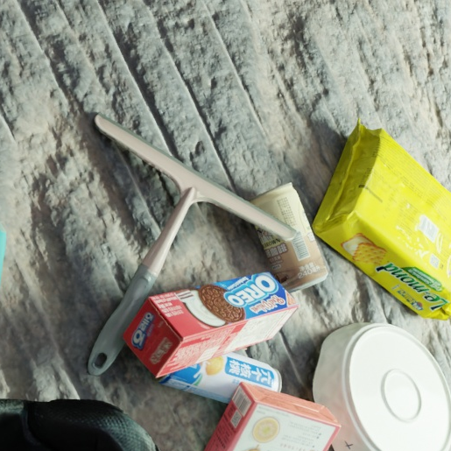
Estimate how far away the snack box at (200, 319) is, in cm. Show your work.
Opposite edges: (128, 346), (287, 291)
Physical size ≈ 16.8 cm
Size in pixels = √((287 - 128)² + (346 - 291)²) = 168 px
Focal length ≈ 800 px
Depth = focal length · physical size / size in pixels = 800 · 16.8 / 168 = 80.0 cm
